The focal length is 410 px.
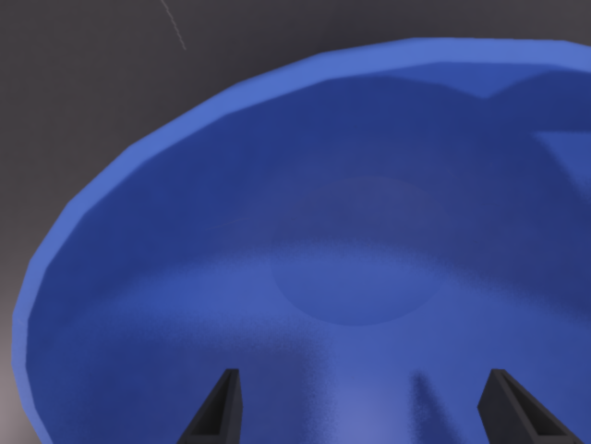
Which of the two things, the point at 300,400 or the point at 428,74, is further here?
the point at 300,400

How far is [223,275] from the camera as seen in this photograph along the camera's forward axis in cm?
16.2

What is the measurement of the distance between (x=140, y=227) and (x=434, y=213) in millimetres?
104

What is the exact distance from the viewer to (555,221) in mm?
135

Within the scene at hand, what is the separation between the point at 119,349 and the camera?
0.433 feet

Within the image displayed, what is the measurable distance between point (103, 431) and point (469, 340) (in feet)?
0.47

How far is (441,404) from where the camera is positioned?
0.584 feet

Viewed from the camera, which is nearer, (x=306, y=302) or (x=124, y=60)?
(x=124, y=60)

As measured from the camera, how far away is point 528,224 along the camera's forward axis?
14.3cm

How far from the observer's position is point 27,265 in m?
0.17

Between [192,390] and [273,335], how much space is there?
0.134 ft

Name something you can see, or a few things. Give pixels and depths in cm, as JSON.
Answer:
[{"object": "bowl", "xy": [329, 254], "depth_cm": 16.5}]

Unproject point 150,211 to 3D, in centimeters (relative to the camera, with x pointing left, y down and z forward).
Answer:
(4.0, -0.3, 11.2)

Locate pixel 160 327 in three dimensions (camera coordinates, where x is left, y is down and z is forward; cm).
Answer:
(4.8, 3.8, 14.7)

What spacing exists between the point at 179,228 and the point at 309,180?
4.8 cm

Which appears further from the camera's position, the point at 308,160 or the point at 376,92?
the point at 308,160

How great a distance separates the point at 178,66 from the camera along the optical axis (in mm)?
131

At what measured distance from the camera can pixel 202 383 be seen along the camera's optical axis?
164 millimetres
